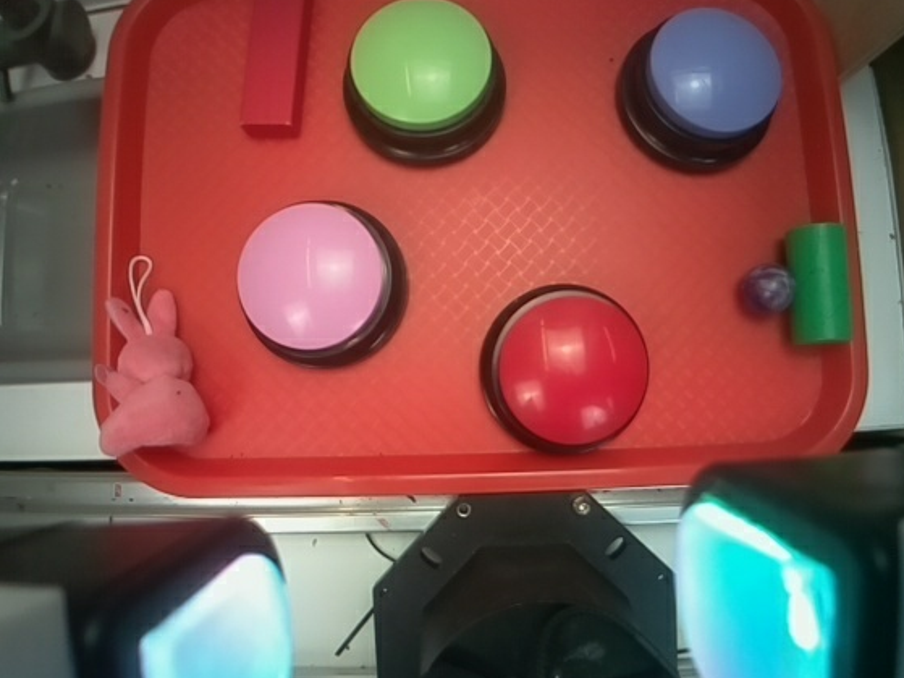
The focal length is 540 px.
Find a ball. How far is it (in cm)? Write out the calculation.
Location: (768, 292)
Edges: (766, 266), (766, 316)
Apparent span = 316 - 266 = 50 px
Physical span ~ 2.6 cm
Distance from the camera = focal length * physical span / apparent span = 540 * 2.6 / 50 = 28.1 cm
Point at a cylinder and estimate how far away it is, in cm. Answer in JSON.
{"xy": [820, 283], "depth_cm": 26.6}
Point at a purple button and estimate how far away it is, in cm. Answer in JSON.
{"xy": [710, 63], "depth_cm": 26.4}
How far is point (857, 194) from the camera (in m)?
0.306
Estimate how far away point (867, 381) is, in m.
0.278
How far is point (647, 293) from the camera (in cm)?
29.1
